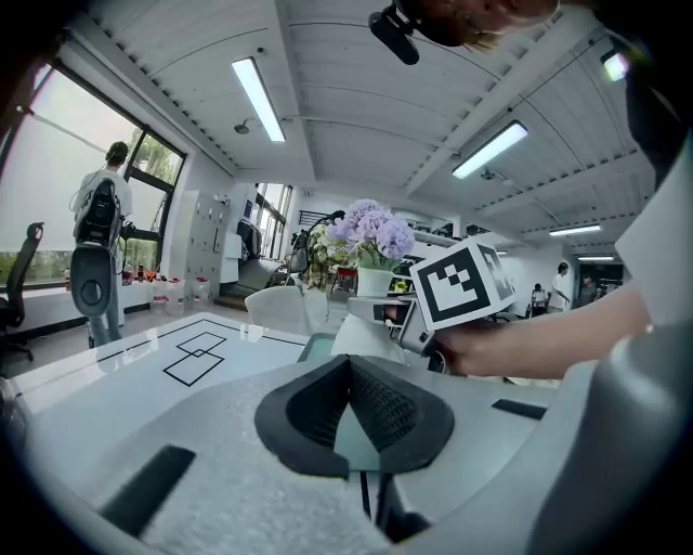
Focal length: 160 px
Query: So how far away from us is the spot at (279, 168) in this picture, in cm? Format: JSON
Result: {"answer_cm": 289.2}
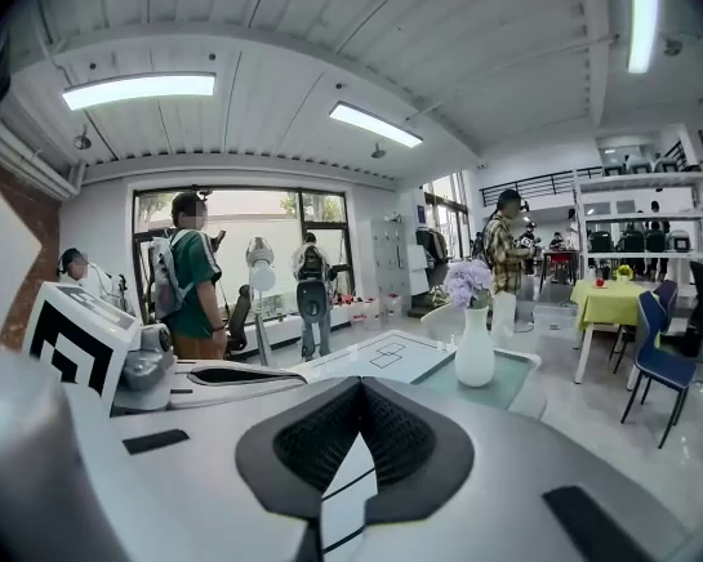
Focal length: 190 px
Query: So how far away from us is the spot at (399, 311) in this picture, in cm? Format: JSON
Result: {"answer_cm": 330.1}
